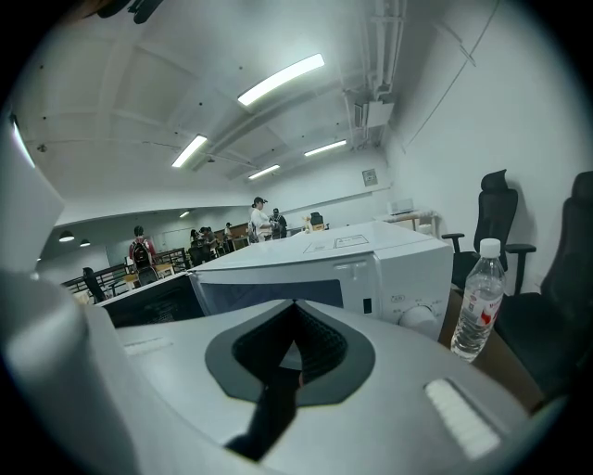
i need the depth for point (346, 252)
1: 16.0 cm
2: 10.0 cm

1

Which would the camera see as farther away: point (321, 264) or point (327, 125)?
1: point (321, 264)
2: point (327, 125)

2

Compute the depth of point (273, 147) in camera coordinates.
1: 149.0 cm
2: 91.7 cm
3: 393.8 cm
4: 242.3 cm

3

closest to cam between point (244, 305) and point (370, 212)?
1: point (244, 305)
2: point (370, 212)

1

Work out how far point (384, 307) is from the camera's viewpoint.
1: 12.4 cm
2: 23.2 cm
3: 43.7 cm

1

